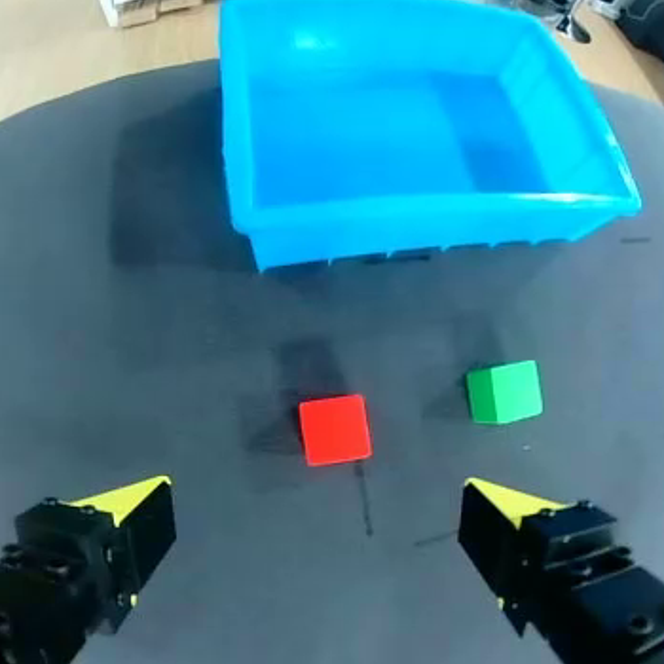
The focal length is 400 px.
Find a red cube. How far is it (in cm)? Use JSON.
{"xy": [336, 431], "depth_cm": 17.7}
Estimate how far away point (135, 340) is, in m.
0.204
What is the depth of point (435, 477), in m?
0.202
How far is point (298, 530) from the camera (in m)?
0.192
